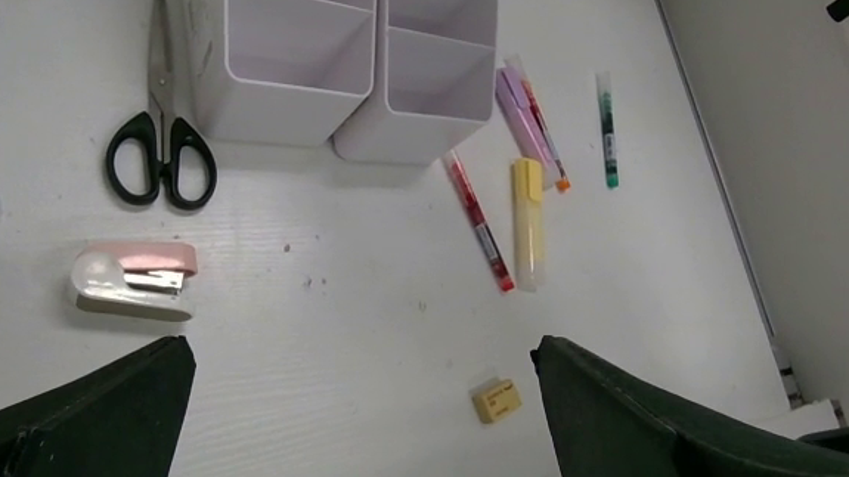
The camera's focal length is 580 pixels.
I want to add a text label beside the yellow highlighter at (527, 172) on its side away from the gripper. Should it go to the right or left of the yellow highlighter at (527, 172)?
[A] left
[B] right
B
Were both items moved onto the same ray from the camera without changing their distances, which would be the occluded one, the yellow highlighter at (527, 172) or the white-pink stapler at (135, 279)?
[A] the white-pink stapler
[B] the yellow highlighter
B
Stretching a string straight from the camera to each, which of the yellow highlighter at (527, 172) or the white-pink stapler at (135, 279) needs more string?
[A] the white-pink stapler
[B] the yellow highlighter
B
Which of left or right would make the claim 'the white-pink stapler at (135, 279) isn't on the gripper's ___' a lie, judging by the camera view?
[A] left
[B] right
A
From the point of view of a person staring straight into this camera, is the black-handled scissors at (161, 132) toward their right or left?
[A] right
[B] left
A
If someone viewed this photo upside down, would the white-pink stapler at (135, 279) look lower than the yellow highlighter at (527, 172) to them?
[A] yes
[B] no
B
